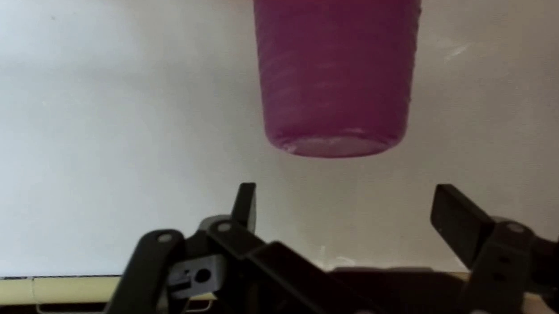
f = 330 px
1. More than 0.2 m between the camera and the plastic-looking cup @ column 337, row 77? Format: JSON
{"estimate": false}
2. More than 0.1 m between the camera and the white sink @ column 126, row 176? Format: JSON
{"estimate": true}
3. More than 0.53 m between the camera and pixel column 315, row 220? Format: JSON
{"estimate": false}
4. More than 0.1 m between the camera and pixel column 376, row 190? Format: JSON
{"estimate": true}
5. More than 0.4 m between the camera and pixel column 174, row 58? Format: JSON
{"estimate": false}
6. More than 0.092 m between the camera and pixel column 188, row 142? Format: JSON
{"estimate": true}
